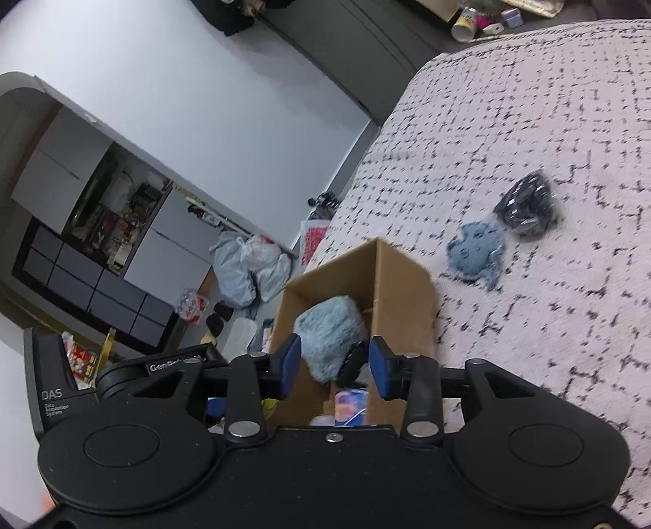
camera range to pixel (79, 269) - 2.10 m
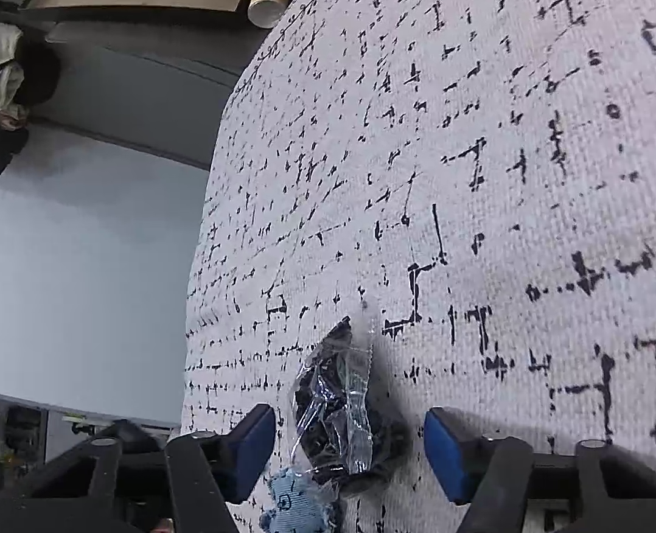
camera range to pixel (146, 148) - 1.50 m
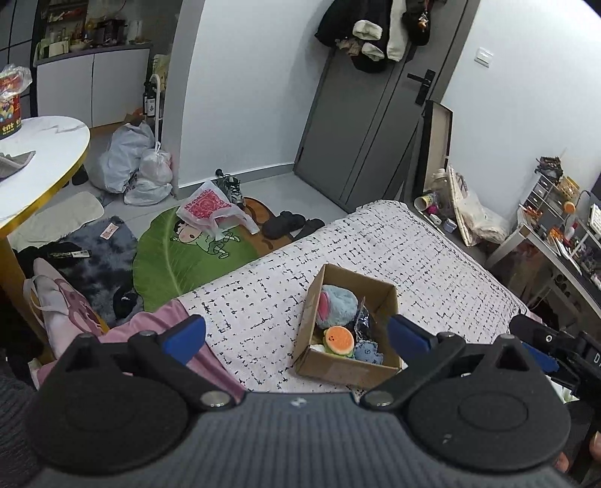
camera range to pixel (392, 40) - 1.03 m
